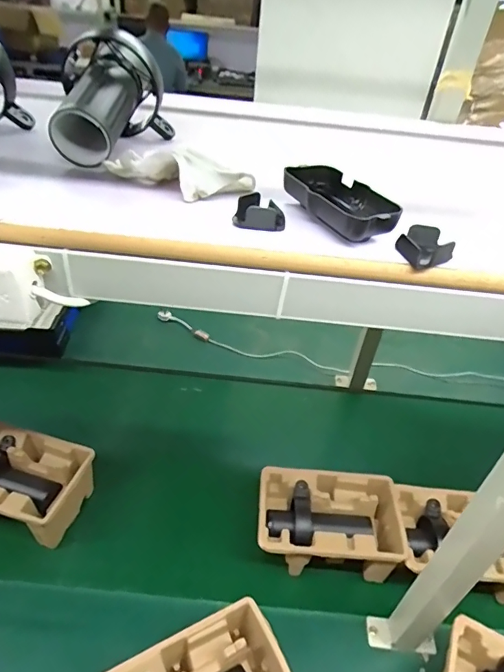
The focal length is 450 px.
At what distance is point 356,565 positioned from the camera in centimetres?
74.5

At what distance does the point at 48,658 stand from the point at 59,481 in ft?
0.789

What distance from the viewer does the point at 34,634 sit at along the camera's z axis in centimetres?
62.8

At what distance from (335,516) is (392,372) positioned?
1.552 ft

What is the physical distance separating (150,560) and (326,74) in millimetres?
1677

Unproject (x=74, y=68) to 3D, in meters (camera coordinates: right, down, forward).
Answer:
(-0.184, -0.279, 0.464)

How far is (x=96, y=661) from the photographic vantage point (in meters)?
0.618

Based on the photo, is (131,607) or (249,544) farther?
(249,544)

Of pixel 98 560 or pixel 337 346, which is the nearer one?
pixel 98 560

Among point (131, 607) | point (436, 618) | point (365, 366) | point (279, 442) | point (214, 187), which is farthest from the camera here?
point (279, 442)

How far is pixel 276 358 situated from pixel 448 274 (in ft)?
2.734

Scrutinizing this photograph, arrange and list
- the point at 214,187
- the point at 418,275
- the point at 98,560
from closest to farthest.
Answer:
the point at 418,275, the point at 214,187, the point at 98,560

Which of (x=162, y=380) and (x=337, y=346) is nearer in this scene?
(x=162, y=380)

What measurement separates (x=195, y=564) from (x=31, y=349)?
59.5 centimetres

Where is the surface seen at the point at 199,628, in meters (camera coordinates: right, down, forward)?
(-0.067, 0.371, 0.564)

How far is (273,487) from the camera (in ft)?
2.521

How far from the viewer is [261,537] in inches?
26.59

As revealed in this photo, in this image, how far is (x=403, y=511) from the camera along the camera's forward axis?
766mm

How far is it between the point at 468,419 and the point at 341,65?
1334mm

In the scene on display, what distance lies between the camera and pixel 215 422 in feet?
3.639

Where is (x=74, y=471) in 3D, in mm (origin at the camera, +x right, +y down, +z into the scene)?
(-300, 229, 753)

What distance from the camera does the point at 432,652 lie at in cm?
65.6

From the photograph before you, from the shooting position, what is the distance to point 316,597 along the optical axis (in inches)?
29.30
